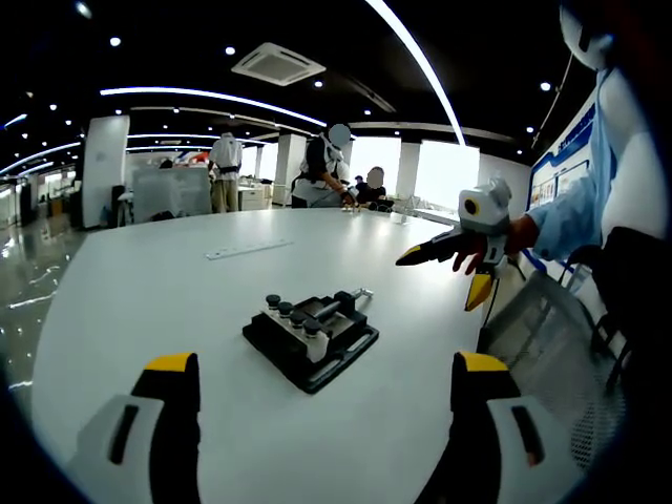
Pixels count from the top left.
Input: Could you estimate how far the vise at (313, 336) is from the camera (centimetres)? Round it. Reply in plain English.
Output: Seen from the camera, the vise at (313, 336) lies at a depth of 22 cm.
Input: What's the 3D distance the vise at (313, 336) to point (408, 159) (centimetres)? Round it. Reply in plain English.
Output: Straight-line distance, the vise at (313, 336) to point (408, 159): 553 cm.
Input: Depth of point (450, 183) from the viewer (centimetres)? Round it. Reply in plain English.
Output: Point (450, 183) sits 433 cm from the camera.
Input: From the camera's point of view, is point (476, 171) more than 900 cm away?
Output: No
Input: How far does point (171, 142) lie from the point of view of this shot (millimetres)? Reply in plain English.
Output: The camera sees point (171, 142) at a depth of 4735 mm.
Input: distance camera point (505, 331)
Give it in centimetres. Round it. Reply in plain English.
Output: The camera is separated from point (505, 331) by 27 cm.
